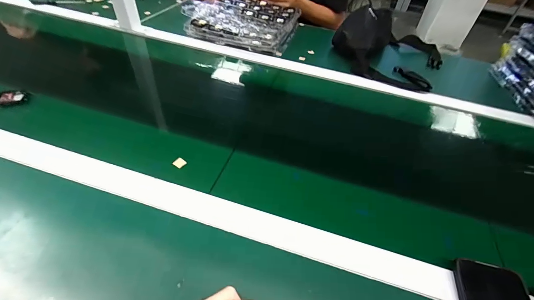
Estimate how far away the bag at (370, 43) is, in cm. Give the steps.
Opposite edges: (336, 30), (441, 64)
Actual size ≈ 31.8 cm
Size in the image = sqrt((441 - 336)^2 + (64 - 30)^2) = 110 px
Focal length ≈ 260 px
Depth = focal length * actual size / size in the image = 260 * 31.8 / 110 = 75.2 cm
